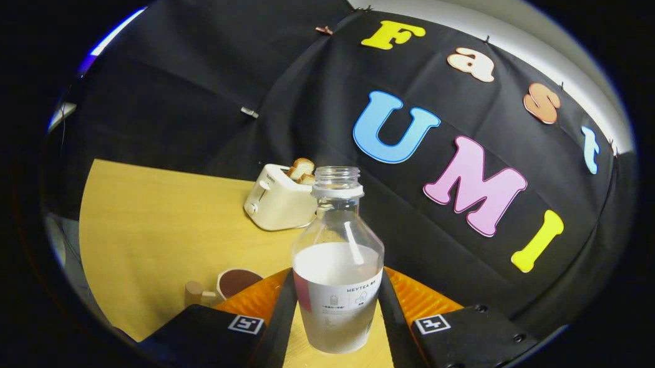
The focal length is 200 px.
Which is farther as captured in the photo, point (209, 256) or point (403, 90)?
point (403, 90)

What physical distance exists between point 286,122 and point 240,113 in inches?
10.77

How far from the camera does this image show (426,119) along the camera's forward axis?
2.244 feet

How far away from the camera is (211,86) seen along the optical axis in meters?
0.786

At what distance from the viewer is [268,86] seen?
0.990m

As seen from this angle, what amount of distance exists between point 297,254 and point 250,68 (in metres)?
1.116

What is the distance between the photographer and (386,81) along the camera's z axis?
776 millimetres

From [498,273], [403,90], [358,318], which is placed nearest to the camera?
[358,318]

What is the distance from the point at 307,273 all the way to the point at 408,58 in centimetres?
103.4

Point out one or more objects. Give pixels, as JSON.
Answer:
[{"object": "yellow wooden table", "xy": [156, 228]}]

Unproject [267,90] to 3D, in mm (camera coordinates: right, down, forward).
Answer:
(-345, -599, 1001)

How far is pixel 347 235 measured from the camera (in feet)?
0.356

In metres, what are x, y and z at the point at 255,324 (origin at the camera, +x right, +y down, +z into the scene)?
(-0.033, 0.070, 0.065)

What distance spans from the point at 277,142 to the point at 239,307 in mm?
1012

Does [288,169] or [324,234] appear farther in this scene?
[288,169]

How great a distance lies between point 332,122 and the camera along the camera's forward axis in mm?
873

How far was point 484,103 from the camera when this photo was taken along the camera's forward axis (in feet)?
1.870

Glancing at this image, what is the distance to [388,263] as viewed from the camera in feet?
2.336
